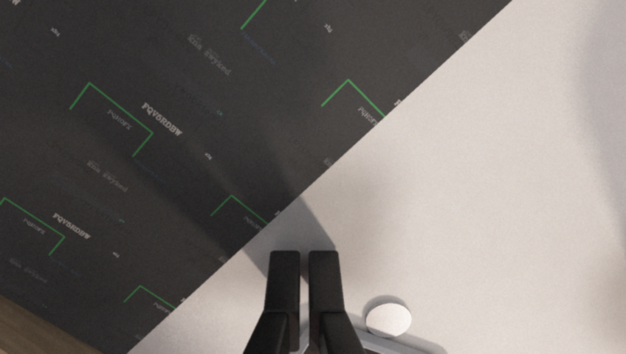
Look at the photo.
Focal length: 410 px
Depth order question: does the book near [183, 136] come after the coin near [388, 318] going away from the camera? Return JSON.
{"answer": false}
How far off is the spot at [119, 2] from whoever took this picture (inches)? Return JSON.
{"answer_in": 4.1}
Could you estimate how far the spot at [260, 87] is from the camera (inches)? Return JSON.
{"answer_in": 4.5}
